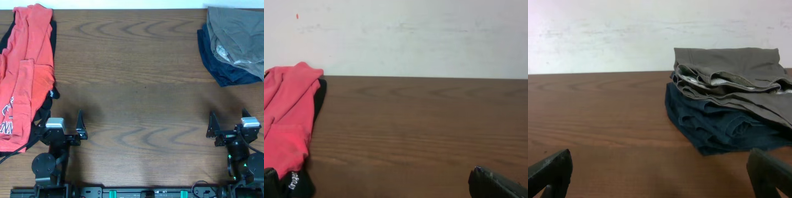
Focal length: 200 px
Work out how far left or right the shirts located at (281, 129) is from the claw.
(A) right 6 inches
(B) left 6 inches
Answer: B
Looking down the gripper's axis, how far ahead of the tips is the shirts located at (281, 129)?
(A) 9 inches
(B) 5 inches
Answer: A
